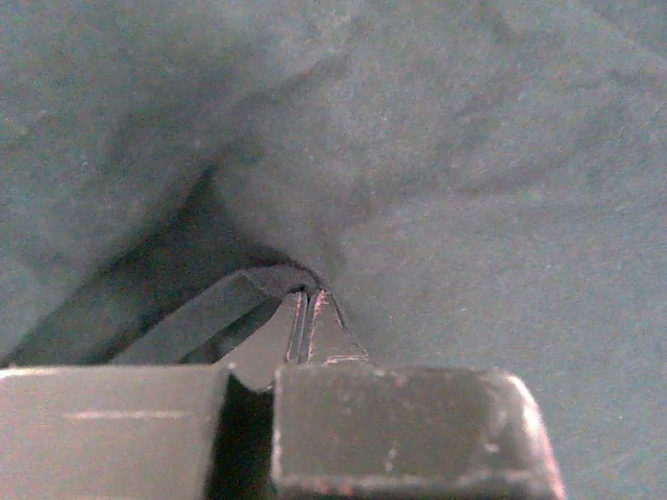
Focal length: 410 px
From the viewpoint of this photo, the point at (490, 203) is 175 mm away.
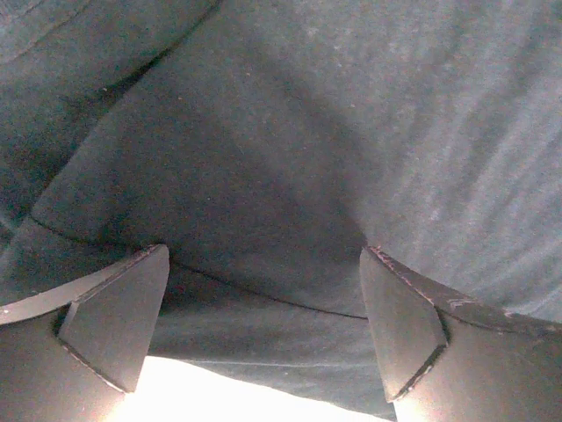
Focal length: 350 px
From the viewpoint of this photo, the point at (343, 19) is 105 mm away.
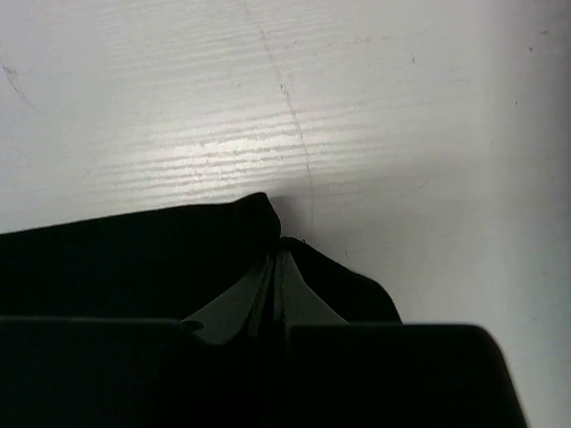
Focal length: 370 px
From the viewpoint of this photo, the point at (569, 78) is 173 mm away.
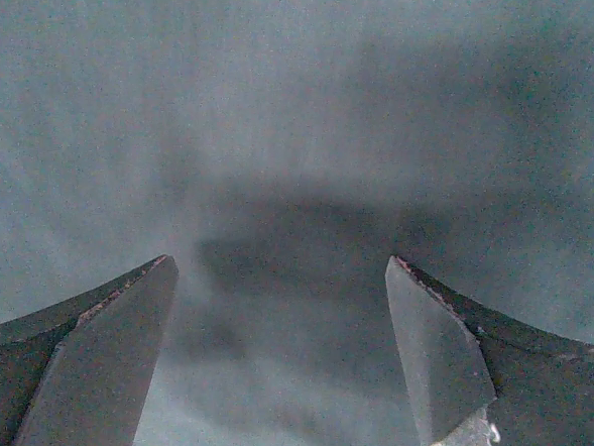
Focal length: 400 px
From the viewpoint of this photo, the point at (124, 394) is 106 mm away.
